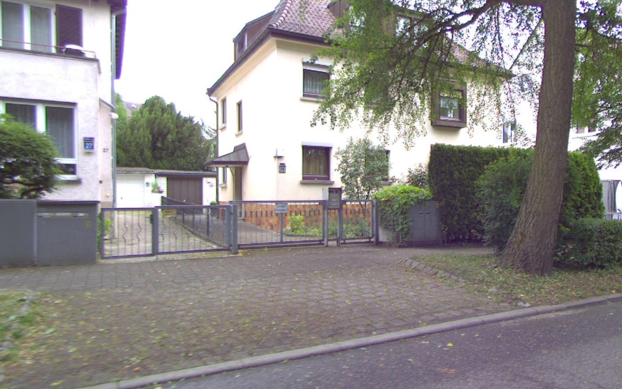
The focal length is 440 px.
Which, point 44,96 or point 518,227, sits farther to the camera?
point 44,96

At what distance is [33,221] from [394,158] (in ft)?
40.4

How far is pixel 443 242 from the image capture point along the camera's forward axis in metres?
12.0

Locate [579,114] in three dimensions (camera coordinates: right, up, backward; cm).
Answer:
(720, 205, -1119)

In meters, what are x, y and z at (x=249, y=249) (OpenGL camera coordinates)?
(-1.40, -1.23, -10.34)

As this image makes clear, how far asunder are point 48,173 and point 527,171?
28.2 feet

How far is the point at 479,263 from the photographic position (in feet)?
24.1

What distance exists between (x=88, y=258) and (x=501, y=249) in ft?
24.3

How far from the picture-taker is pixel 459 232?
41.1ft

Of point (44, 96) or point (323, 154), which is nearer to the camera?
point (44, 96)

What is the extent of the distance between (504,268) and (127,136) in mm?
34248

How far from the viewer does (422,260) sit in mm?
7882

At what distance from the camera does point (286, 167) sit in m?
15.4

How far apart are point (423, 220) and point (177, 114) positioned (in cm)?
3130

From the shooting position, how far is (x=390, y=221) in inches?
469

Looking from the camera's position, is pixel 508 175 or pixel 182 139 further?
pixel 182 139

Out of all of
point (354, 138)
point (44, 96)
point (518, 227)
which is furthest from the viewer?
point (354, 138)

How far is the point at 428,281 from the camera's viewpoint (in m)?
6.78

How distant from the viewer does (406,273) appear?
7467mm

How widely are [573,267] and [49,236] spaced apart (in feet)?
30.8

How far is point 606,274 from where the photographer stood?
737 centimetres

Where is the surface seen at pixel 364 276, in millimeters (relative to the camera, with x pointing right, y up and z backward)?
(914, -1330, -7299)

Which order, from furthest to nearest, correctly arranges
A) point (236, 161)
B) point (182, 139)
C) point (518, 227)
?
point (182, 139), point (236, 161), point (518, 227)
